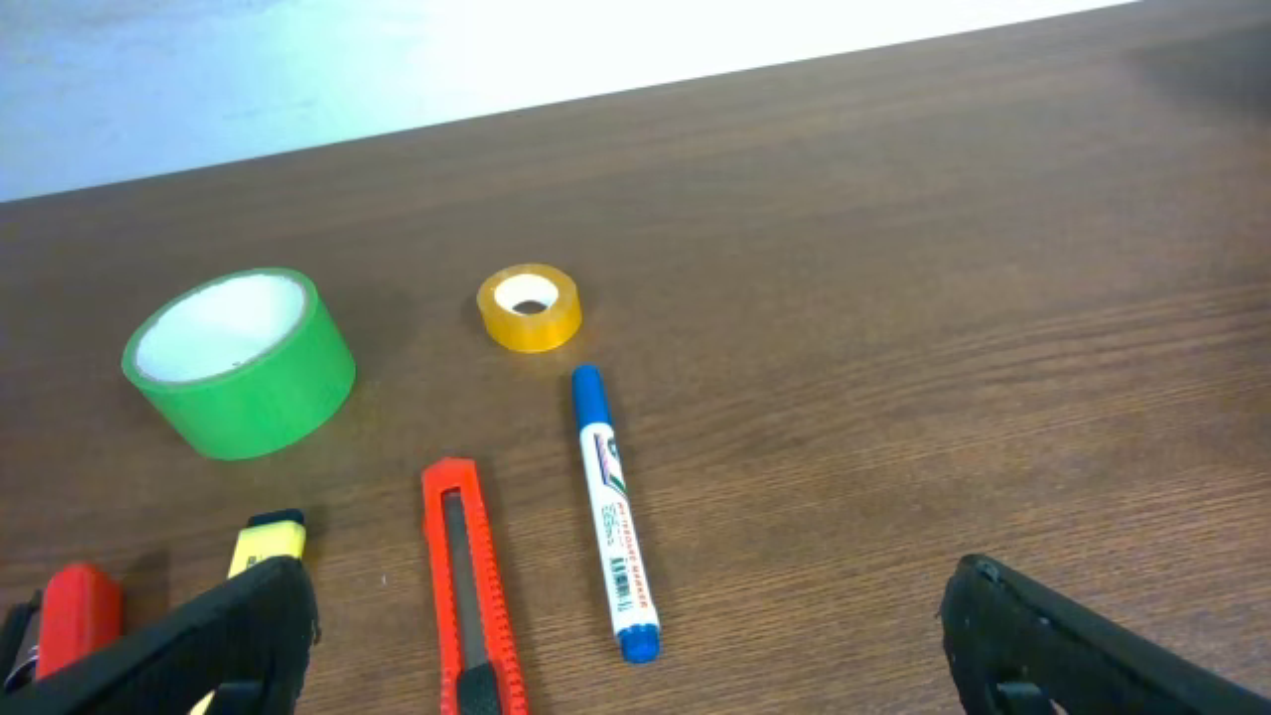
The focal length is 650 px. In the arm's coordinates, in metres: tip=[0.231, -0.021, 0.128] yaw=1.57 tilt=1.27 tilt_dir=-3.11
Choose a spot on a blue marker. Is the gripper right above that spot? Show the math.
Blue marker: pixel (638, 632)
Spot straight below the gripper: below the picture
Offset right in the picture ≈ -0.010 m
Offset up in the picture ≈ 0.046 m
Picture right, in the arm's axes = (cos(yaw), sin(yaw)) = (cos(1.57), sin(1.57)) = (0.001, 1.000)
Picture up, in the arm's axes = (-sin(yaw), cos(yaw)) = (-1.000, 0.001)
Move = offset right × picture right + offset up × picture up = -0.010 × (0.001, 1.000) + 0.046 × (-1.000, 0.001) = (-0.046, -0.010) m
Target = tip + move = (0.231, -0.021) + (-0.046, -0.010) = (0.185, -0.031) m
Length of the move = √((-0.046)² + (-0.010)²) = 0.047 m
Lined up (within 0.02 m)? 0.047 ≥ 0.02, so no
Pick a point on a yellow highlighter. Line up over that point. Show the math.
Yellow highlighter: pixel (271, 537)
Spot straight below the gripper: below the picture
Offset right in the picture ≈ -0.159 m
Offset up in the picture ≈ 0.090 m
Picture right, in the arm's axes = (cos(yaw), sin(yaw)) = (cos(1.57), sin(1.57)) = (0.001, 1.000)
Picture up, in the arm's axes = (-sin(yaw), cos(yaw)) = (-1.000, 0.001)
Move = offset right × picture right + offset up × picture up = -0.159 × (0.001, 1.000) + 0.090 × (-1.000, 0.001) = (-0.090, -0.159) m
Target = tip + move = (0.231, -0.021) + (-0.090, -0.159) = (0.141, -0.180) m
Length of the move = √((-0.090)² + (-0.159)²) = 0.183 m
Lined up to begin with (within 0.02 m)? 0.183 ≥ 0.02, so no
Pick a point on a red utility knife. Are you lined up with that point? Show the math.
Red utility knife: pixel (483, 686)
Spot straight below the gripper: below the picture
Offset right in the picture ≈ -0.061 m
Offset up in the picture ≈ 0.031 m
Picture right, in the arm's axes = (cos(yaw), sin(yaw)) = (cos(1.57), sin(1.57)) = (0.001, 1.000)
Picture up, in the arm's axes = (-sin(yaw), cos(yaw)) = (-1.000, 0.001)
Move = offset right × picture right + offset up × picture up = -0.061 × (0.001, 1.000) + 0.031 × (-1.000, 0.001) = (-0.031, -0.061) m
Target = tip + move = (0.231, -0.021) + (-0.031, -0.061) = (0.200, -0.082) m
Length of the move = √((-0.031)² + (-0.061)²) = 0.068 m
Lined up (within 0.02 m)? 0.068 ≥ 0.02, so no
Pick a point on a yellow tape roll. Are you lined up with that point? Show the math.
Yellow tape roll: pixel (527, 296)
Spot straight below the gripper: below the picture
Offset right in the picture ≈ -0.075 m
Offset up in the picture ≈ 0.242 m
Picture right, in the arm's axes = (cos(yaw), sin(yaw)) = (cos(1.57), sin(1.57)) = (0.001, 1.000)
Picture up, in the arm's axes = (-sin(yaw), cos(yaw)) = (-1.000, 0.001)
Move = offset right × picture right + offset up × picture up = -0.075 × (0.001, 1.000) + 0.242 × (-1.000, 0.001) = (-0.242, -0.075) m
Target = tip + move = (0.231, -0.021) + (-0.242, -0.075) = (-0.011, -0.096) m
Length of the move = √((-0.242)² + (-0.075)²) = 0.253 m
Lined up (within 0.02 m)? 0.253 ≥ 0.02, so no
